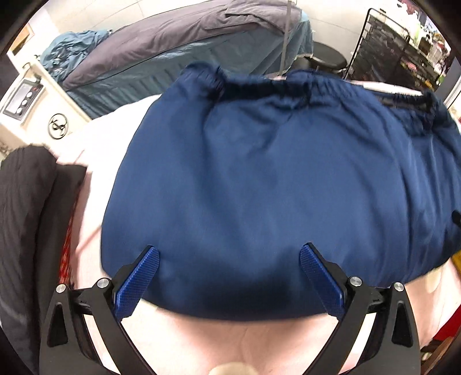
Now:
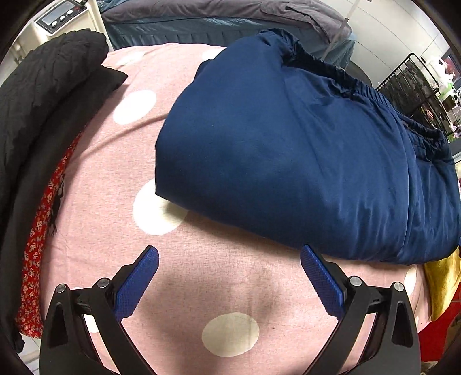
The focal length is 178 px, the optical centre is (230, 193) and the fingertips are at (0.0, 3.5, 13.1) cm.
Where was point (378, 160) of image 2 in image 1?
[353, 186]
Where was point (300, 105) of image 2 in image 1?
[229, 163]
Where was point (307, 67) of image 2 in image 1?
[241, 95]
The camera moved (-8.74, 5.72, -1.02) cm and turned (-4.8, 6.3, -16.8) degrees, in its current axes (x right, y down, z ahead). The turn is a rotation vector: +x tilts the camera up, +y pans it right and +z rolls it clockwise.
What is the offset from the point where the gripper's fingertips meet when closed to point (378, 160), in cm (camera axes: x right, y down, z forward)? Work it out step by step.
In image 1: (353, 186)
Lens distortion: too large to triangulate
Depth ≈ 18.1 cm
Right of the camera ≈ 20.5 cm
Down from the camera ≈ -4.6 cm
From the fingertips = (right, down, depth) - fingertips = (20.5, -4.6, 18.1) - (0.0, 3.5, 13.1) = (20.5, -8.1, 5.0) cm
Would the fingertips close on that exact spot? no
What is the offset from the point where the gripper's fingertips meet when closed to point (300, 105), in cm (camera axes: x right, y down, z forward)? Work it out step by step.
In image 1: (229, 163)
Lens distortion: too large to triangulate
Depth ≈ 17.9 cm
Right of the camera ≈ 8.1 cm
Down from the camera ≈ -10.3 cm
From the fingertips = (right, down, depth) - fingertips = (8.1, -10.3, 17.9) - (0.0, 3.5, 13.1) = (8.1, -13.8, 4.8) cm
Would the fingertips close on that exact spot? no
